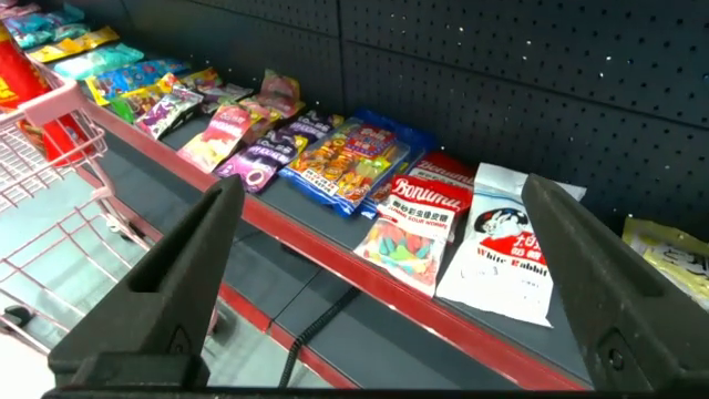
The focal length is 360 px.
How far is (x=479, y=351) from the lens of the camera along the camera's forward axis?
0.468 meters

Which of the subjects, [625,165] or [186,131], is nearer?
[625,165]

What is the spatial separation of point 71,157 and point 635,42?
0.776m

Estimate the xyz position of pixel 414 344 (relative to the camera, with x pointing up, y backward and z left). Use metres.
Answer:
(-0.334, -0.851, -0.139)

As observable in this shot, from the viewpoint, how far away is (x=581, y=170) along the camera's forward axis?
581mm

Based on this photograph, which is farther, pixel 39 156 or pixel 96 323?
pixel 39 156

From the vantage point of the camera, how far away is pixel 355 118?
73.5 centimetres

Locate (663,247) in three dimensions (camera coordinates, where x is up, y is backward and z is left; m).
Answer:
(-0.066, -0.512, -0.429)

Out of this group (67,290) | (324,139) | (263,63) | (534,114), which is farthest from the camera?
(67,290)

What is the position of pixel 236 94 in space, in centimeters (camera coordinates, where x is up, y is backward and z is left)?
(26.0, -89.7, 29.1)

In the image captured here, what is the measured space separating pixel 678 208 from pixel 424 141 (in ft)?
1.281

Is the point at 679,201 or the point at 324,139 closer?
the point at 679,201

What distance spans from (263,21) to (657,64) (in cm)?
69.4

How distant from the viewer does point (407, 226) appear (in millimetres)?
543

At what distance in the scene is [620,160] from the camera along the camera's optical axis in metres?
0.539

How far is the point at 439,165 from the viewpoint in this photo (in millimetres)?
664

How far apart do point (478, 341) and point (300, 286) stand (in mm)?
588

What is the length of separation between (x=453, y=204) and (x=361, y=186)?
0.495ft

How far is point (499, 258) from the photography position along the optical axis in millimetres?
491

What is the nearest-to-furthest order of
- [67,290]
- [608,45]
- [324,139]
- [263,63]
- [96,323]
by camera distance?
[96,323], [608,45], [324,139], [263,63], [67,290]

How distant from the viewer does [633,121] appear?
0.497 m

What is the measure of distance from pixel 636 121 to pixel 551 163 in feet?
0.428

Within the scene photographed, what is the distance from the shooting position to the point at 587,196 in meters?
0.601
